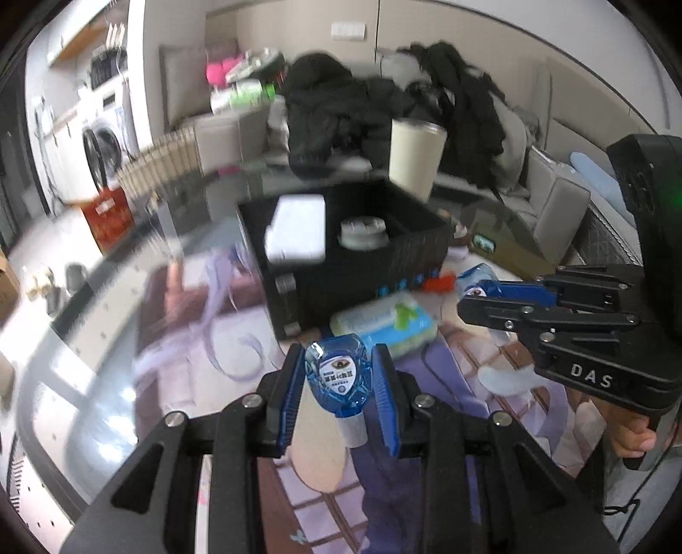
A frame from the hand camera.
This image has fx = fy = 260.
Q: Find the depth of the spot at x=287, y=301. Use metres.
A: The camera is 0.179 m from the spot at x=287, y=301.
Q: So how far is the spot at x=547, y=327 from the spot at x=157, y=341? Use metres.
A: approx 0.285 m
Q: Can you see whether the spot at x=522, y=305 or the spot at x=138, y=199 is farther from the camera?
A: It would be the spot at x=138, y=199.
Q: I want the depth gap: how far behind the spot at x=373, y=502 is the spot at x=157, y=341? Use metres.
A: It's 0.073 m farther away.
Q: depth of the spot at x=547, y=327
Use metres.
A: It's roughly 0.091 m from the lens.
